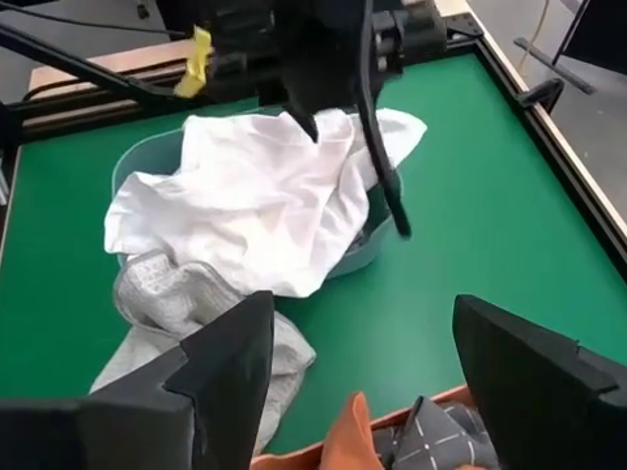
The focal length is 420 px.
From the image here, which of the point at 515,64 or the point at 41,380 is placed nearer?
the point at 41,380

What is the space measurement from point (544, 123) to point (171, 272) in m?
0.531

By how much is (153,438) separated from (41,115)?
2.475 ft

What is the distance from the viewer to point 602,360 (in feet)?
0.222

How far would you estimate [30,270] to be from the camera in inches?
20.89

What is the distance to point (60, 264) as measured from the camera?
532 mm

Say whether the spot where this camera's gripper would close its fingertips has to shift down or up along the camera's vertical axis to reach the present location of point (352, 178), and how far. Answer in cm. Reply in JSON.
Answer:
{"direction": "up", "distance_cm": 7.9}

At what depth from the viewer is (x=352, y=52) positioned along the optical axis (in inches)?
9.89

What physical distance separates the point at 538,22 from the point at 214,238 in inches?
95.14

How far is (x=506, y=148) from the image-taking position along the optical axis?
587mm

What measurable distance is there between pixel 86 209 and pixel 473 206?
1.666ft

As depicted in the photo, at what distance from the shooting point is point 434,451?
0.302m

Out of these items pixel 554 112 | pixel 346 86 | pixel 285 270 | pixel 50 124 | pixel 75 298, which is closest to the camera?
pixel 346 86

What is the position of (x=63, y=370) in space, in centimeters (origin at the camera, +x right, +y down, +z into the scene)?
(-27.1, 14.6, 46.4)

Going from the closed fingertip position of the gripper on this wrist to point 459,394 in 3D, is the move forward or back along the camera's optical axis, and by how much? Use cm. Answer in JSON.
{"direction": "forward", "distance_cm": 24.7}

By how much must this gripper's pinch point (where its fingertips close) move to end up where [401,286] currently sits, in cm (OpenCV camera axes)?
(8.8, 4.0, 38.1)

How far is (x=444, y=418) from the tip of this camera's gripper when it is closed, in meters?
0.257

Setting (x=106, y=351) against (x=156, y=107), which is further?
(x=156, y=107)

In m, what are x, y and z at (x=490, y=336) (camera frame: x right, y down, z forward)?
(0.036, 0.020, 0.084)

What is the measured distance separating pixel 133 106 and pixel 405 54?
49.0 centimetres

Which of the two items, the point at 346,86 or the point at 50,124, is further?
the point at 50,124

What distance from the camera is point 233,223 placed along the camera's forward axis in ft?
1.328

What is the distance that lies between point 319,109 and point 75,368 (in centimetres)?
39.0

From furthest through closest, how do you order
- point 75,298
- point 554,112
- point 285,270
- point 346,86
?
point 554,112 → point 75,298 → point 285,270 → point 346,86

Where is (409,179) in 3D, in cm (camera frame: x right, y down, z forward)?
(12.9, -7.5, 56.9)

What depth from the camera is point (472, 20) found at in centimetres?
72.2

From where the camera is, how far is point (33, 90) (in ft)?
2.226
